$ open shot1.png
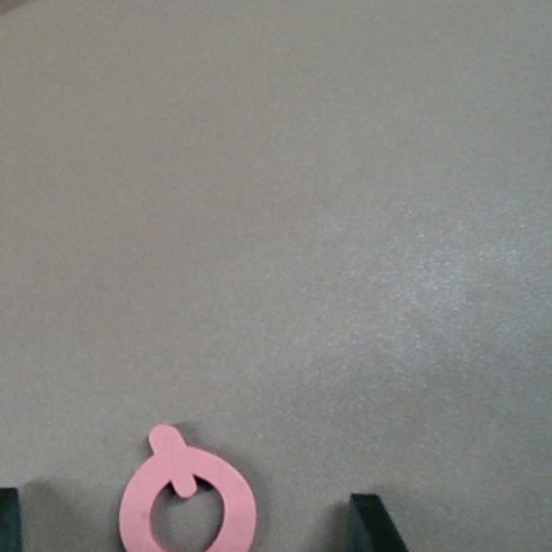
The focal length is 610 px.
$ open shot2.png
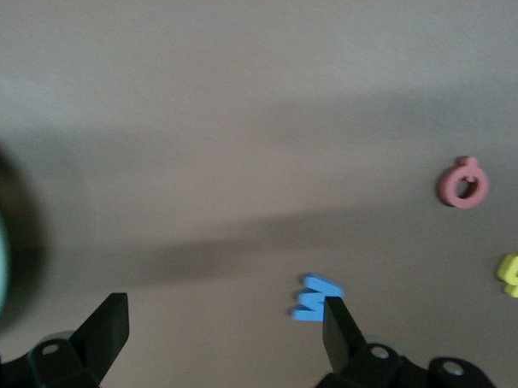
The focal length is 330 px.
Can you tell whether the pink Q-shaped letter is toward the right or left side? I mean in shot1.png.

left

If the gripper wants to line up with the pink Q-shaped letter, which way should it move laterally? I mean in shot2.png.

right

